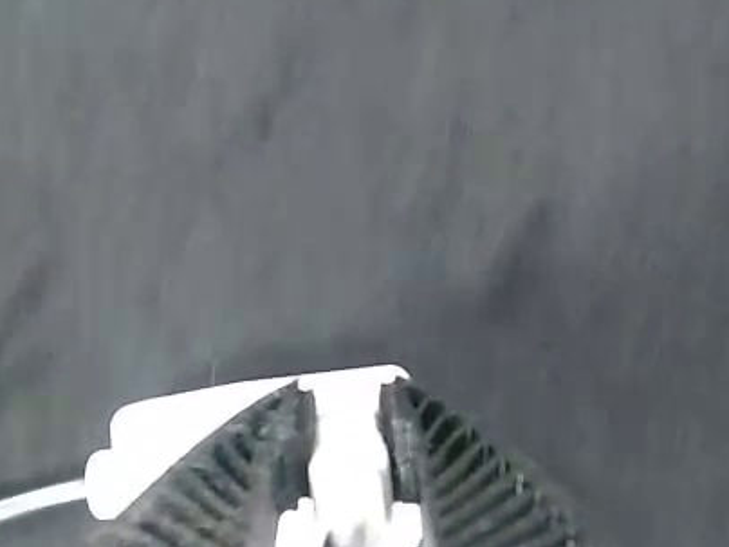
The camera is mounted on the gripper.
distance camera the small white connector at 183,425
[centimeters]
12 centimeters

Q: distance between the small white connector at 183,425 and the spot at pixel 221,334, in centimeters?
3 centimeters

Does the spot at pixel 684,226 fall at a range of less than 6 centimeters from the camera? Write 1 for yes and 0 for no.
0

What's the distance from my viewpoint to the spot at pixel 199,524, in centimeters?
10 centimeters

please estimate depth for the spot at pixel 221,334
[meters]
0.15 meters

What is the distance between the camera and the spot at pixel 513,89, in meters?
0.15 meters

